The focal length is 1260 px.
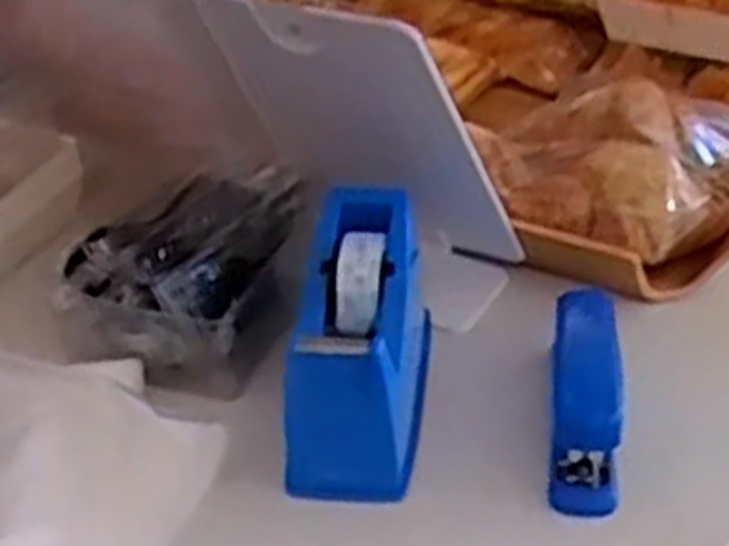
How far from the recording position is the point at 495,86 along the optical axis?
0.874 metres

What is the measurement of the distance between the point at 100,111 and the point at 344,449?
0.910 feet

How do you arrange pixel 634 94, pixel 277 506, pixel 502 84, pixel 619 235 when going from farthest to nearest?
pixel 502 84 > pixel 634 94 > pixel 619 235 > pixel 277 506

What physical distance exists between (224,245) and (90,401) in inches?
4.19

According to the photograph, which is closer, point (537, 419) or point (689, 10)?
point (537, 419)

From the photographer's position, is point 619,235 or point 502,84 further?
point 502,84

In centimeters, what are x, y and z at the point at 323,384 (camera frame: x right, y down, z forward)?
(-1.8, 4.9, 54.6)

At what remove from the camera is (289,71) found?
62.7 centimetres

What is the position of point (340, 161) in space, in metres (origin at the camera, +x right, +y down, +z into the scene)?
(-0.013, -0.060, 0.690)

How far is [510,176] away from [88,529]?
12.51 inches

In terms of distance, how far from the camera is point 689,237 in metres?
0.687

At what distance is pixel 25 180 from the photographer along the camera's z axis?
707 millimetres

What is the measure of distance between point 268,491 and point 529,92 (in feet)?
1.312

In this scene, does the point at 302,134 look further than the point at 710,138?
No

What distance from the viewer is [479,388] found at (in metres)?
0.636

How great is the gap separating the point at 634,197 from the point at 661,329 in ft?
0.230

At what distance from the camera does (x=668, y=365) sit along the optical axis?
2.091 ft

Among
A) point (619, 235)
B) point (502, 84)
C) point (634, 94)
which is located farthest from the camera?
point (502, 84)

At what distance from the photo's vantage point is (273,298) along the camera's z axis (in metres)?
0.669

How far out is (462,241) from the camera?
0.729 metres

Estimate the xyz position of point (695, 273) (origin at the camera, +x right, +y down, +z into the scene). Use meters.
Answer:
(0.181, 0.001, 0.692)

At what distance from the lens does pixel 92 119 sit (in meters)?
0.734

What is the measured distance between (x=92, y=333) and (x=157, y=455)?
104mm
